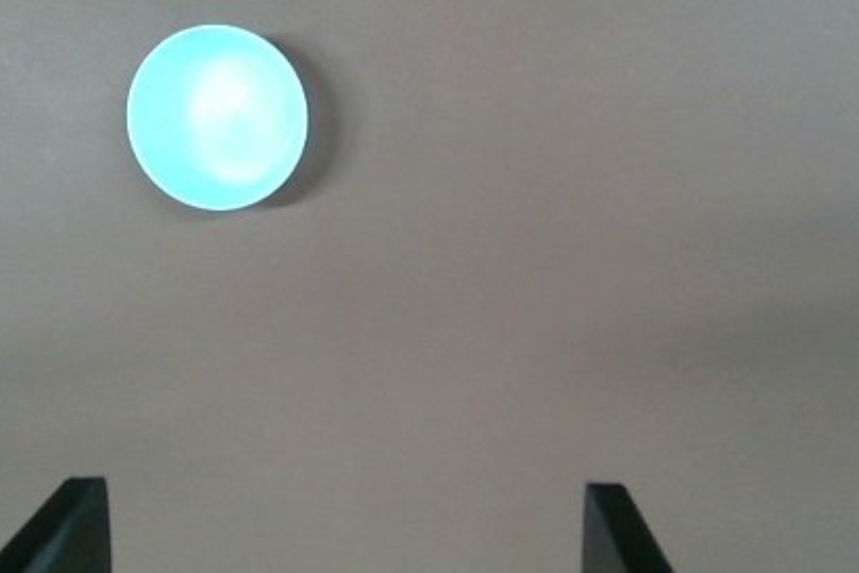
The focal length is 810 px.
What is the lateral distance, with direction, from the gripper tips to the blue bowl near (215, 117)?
It's 119 mm to the left.
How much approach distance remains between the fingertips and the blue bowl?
Roughly 410 mm.
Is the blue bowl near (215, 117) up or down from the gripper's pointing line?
Move up.
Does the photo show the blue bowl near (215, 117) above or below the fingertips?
The blue bowl near (215, 117) appears above the fingertips in the photo.
